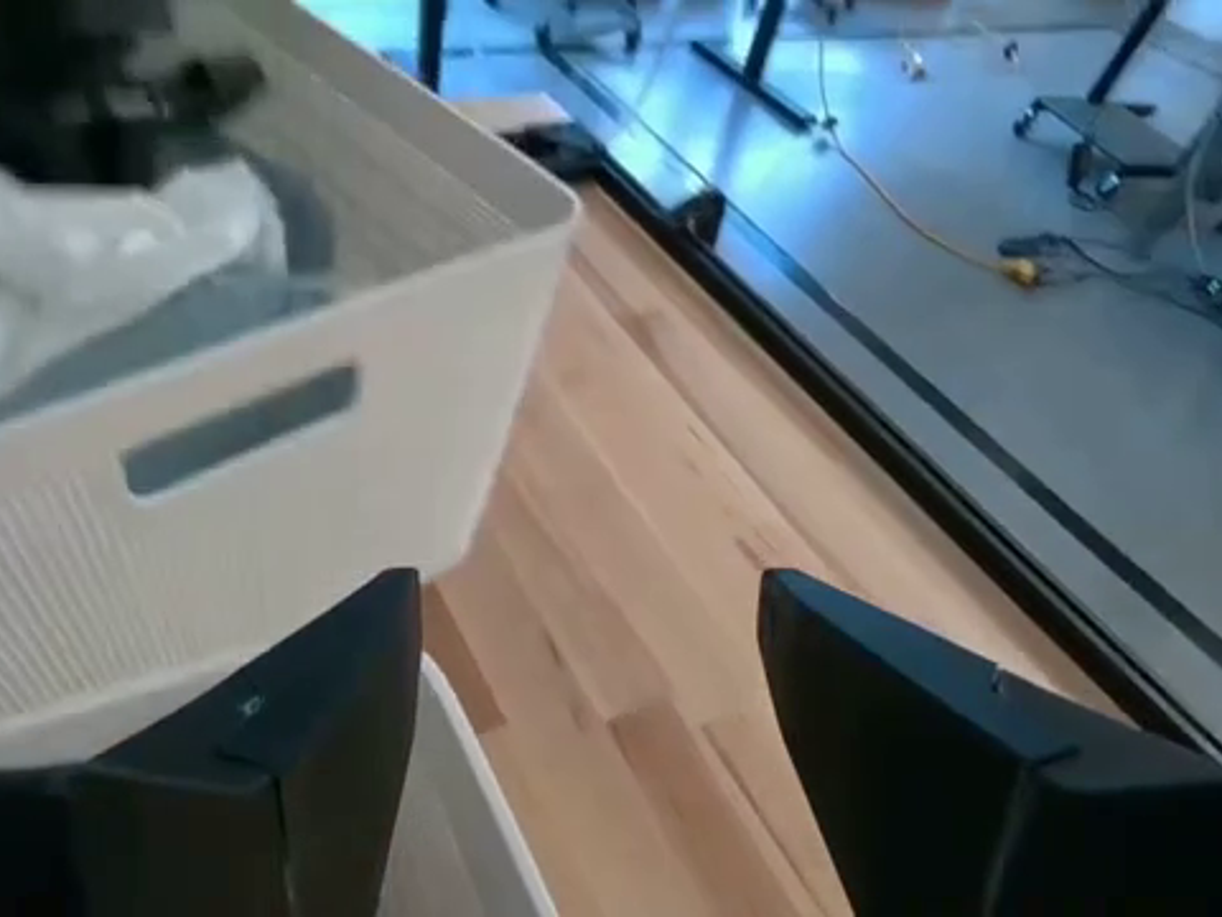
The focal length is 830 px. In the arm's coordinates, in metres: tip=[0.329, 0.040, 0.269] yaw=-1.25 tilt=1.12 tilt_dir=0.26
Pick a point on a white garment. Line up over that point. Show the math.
White garment: at (59, 243)
Where the gripper would land: below the image
Error right in the image ≈ -0.163 m
Error up in the image ≈ 0.183 m
Image right, in the arm's axes = (cos(yaw), sin(yaw)) = (cos(-1.25), sin(-1.25)) = (0.315, -0.949)
Image up, in the arm's axes = (-sin(yaw), cos(yaw)) = (0.949, 0.315)
Move = error right × image right + error up × image up = -0.163 × (0.315, -0.949) + 0.183 × (0.949, 0.315) = (0.122, 0.212) m
Goal = tip + move = (0.329, 0.040) + (0.122, 0.212) = (0.451, 0.252) m
Length of the move = √(0.122² + 0.212²) = 0.245 m
Lined up already (within 0.02 m)? 0.245 ≥ 0.02, so no
